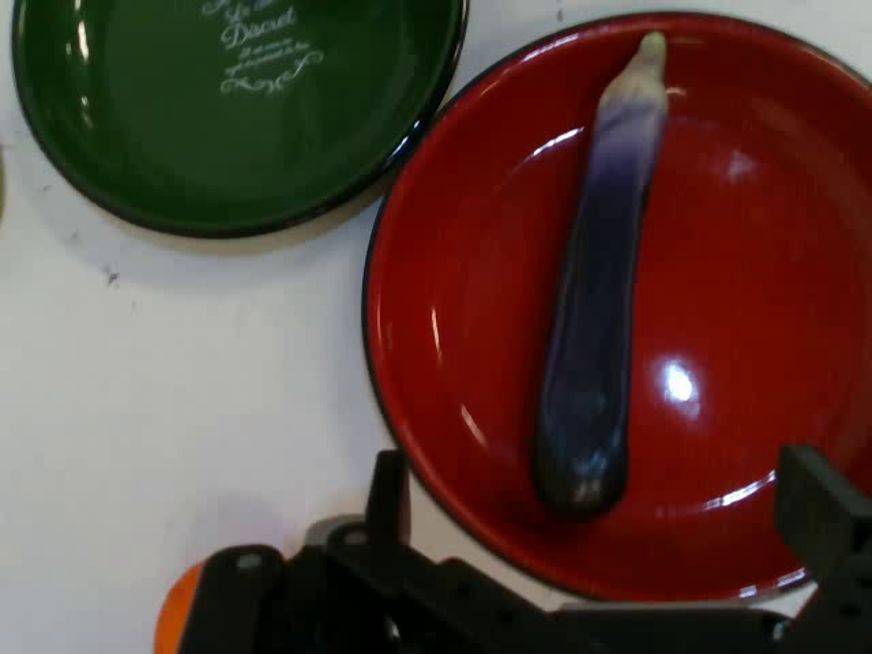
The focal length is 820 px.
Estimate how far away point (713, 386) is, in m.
0.357
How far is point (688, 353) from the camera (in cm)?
36.1
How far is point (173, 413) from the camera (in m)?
0.394
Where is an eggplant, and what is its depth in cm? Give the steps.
Position in the image: (600, 329)
Edge pixels: (574, 517), (624, 67)
Size in pixels = sqrt((624 - 574)^2 + (517 - 67)^2) = 453 px
Real size: about 18.9 cm
Distance from the camera = focal length * real size / size in pixels = 820 * 18.9 / 453 = 34.2 cm
